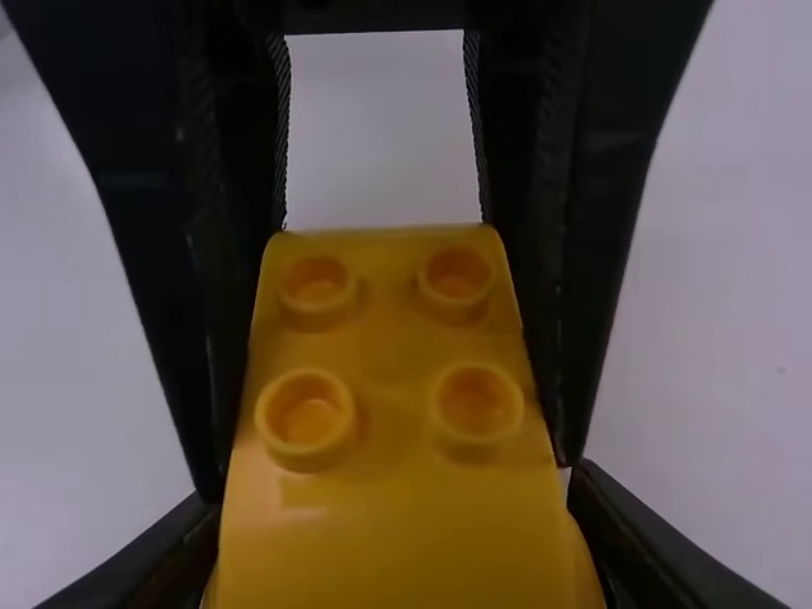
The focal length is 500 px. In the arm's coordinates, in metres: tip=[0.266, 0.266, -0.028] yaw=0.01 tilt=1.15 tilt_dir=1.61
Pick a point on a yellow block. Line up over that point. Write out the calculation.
Yellow block: pixel (393, 475)
Where the gripper would land: (411, 492)
Gap right in the image ≈ 0.001 m
Gap up in the image ≈ -0.015 m, after correcting for the viewing angle (in raw pixels, the point is above the landing spot)
Image right, in the arm's axes = (cos(yaw), sin(yaw)) = (cos(0.01), sin(0.01)) = (1.000, 0.010)
Image up, in the arm's axes = (-sin(yaw), cos(yaw)) = (-0.010, 1.000)
Move = gap right · image right + gap up · image up = 0.001 · (1.000, 0.010) + (-0.015) · (-0.010, 1.000) = (0.001, -0.015) m
Target = tip + move = (0.266, 0.266) + (0.001, -0.015) = (0.267, 0.251) m
Distance to move = √(0.001² + (-0.015)²) = 0.015 m
Lined up already (within 0.02 m)? 0.015 < 0.02, so yes
